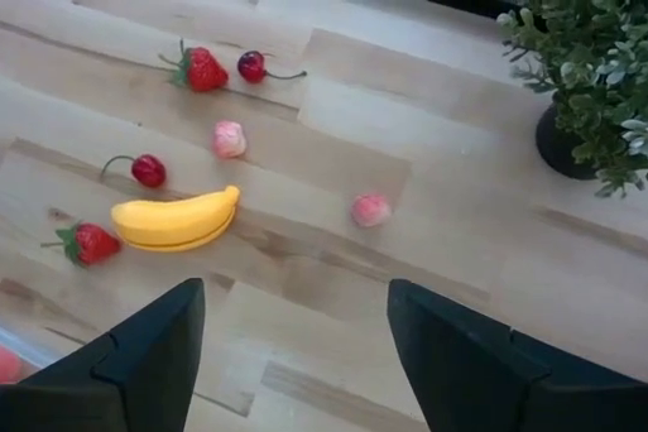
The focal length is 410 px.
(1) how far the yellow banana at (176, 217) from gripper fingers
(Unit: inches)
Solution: About 7.9in
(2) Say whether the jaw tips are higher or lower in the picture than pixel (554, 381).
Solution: Higher
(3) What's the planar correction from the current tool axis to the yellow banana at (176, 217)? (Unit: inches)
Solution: Left by 3.0in, then down by 1.6in
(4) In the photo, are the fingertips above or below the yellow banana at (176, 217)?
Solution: Below
